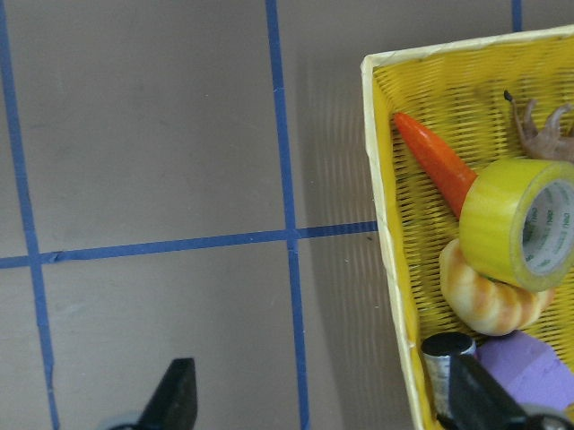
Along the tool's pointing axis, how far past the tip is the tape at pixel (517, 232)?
16.7 cm or so.
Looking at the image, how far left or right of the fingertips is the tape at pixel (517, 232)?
16.4 cm right, approximately.
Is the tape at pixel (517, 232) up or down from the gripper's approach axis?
Move the gripper up.
